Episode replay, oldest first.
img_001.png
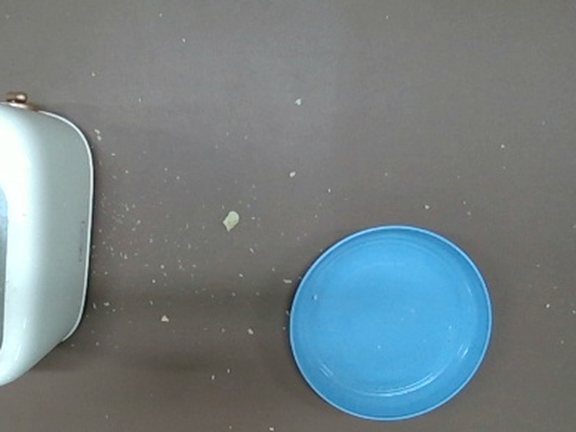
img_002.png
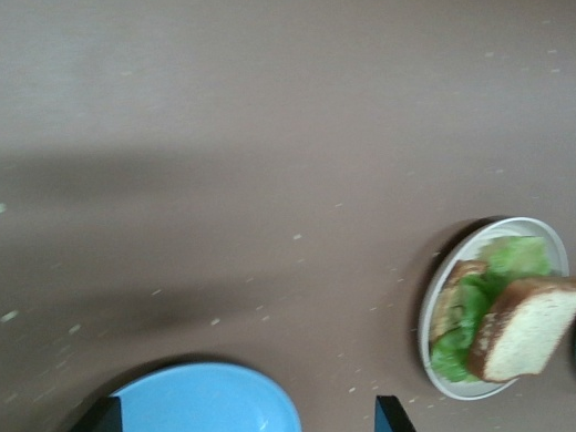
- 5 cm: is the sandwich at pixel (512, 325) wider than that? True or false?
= true
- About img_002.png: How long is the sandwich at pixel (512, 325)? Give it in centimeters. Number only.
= 16.7
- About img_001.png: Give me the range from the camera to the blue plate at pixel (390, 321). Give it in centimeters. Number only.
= 58.1
